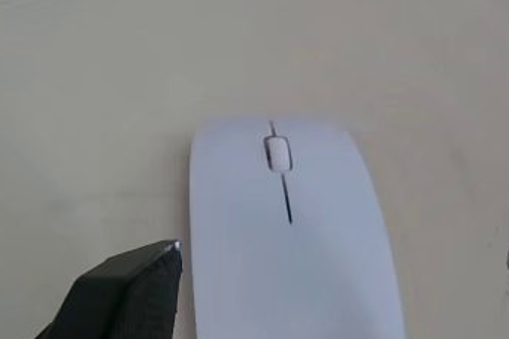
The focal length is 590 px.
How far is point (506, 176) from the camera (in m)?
0.200
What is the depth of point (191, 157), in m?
0.186
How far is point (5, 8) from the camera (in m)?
0.241
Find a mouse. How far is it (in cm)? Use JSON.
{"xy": [293, 269], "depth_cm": 16.0}
